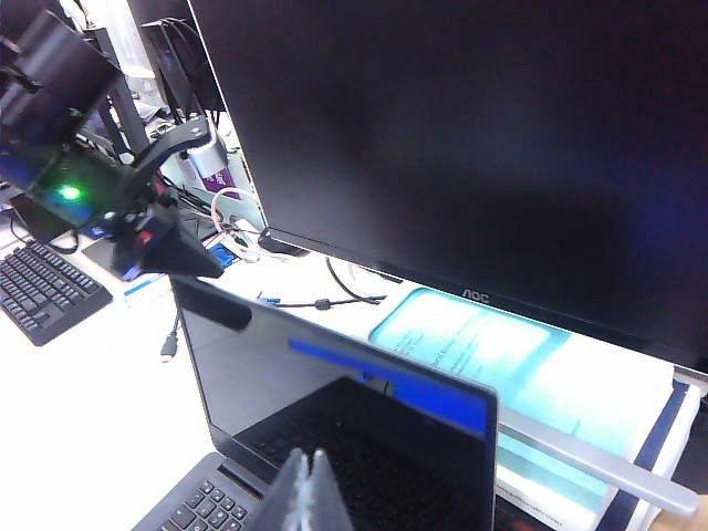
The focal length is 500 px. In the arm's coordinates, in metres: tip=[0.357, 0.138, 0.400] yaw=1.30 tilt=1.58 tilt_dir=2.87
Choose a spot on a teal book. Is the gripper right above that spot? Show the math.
Teal book: at (476, 344)
Spot straight below the gripper: below the picture
Offset right in the picture ≈ 0.071 m
Offset up in the picture ≈ 0.313 m
Picture right, in the arm's axes = (cos(yaw), sin(yaw)) = (cos(1.30), sin(1.30)) = (0.267, 0.964)
Picture up, in the arm's axes = (-sin(yaw), cos(yaw)) = (-0.964, 0.267)
Move = offset right · picture right + offset up · picture up = 0.071 · (0.267, 0.964) + 0.313 · (-0.964, 0.267) = (-0.283, 0.152) m
Target = tip + move = (0.357, 0.138) + (-0.283, 0.152) = (0.074, 0.290) m
Length of the move = √((-0.283)² + 0.152²) = 0.321 m
Lined up (within 0.02 m)? 0.321 ≥ 0.02, so no
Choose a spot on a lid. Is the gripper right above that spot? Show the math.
Lid: at (365, 410)
Spot straight below the gripper: below the picture
Offset right in the picture ≈ -0.024 m
Offset up in the picture ≈ 0.186 m
Picture right, in the arm's axes = (cos(yaw), sin(yaw)) = (cos(1.30), sin(1.30)) = (0.267, 0.964)
Picture up, in the arm's axes = (-sin(yaw), cos(yaw)) = (-0.964, 0.267)
Move = offset right · picture right + offset up · picture up = -0.024 · (0.267, 0.964) + 0.186 · (-0.964, 0.267) = (-0.186, 0.027) m
Target = tip + move = (0.357, 0.138) + (-0.186, 0.027) = (0.171, 0.165) m
Length of the move = √((-0.186)² + 0.027²) = 0.188 m
Lined up (within 0.02 m)? 0.188 ≥ 0.02, so no
